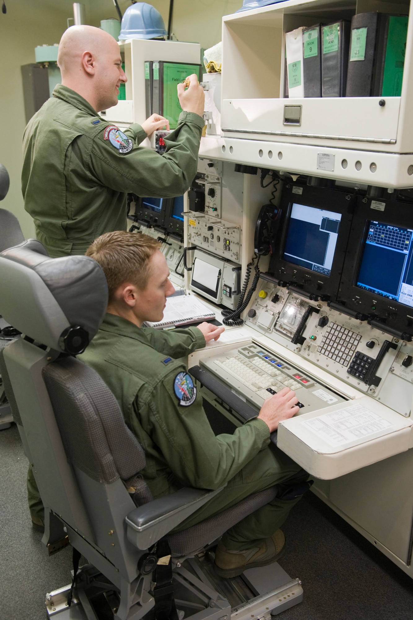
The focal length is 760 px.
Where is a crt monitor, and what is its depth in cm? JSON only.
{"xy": [312, 238], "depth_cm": 260.1}
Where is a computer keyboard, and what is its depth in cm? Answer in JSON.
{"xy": [265, 377], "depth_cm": 244.6}
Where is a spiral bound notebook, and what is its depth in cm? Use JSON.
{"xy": [182, 312], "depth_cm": 287.0}
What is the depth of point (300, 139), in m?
2.192
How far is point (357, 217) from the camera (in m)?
2.420
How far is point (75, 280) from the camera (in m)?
1.723
